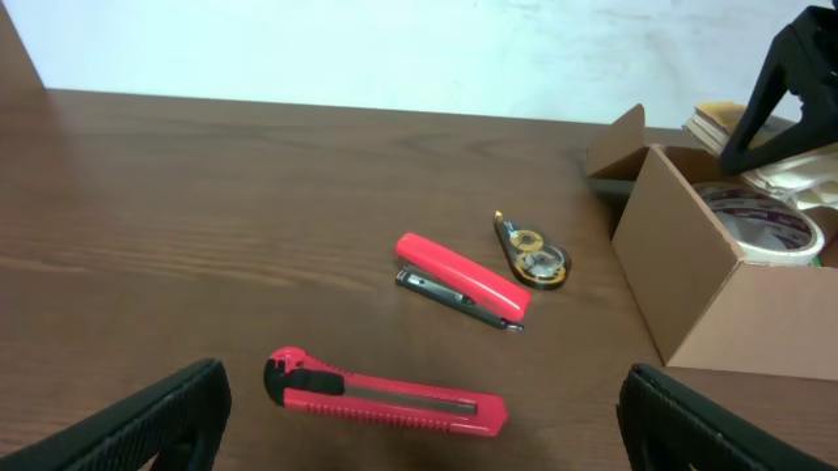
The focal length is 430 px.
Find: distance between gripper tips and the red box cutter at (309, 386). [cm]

17.2

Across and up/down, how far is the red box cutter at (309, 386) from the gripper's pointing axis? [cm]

left: 6.5 / down: 11.4

